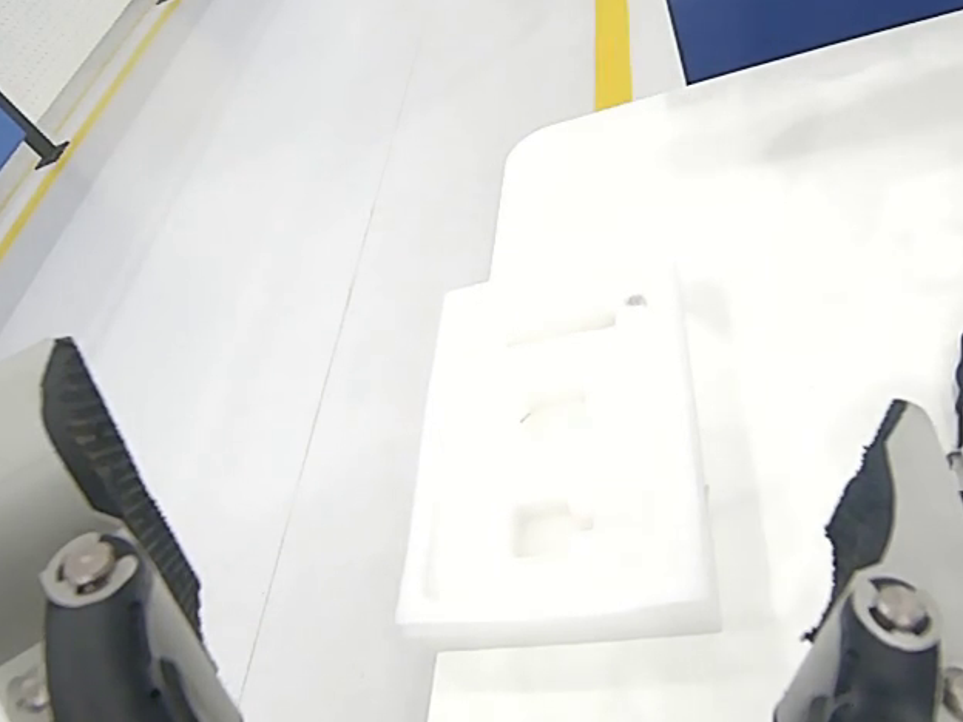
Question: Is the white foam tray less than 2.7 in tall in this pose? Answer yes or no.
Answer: yes

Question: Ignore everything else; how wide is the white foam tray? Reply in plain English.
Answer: Edge to edge, the white foam tray spans 7.9 in.

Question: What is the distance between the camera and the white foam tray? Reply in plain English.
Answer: In camera coordinates, the white foam tray has a depth of 19.3 in.

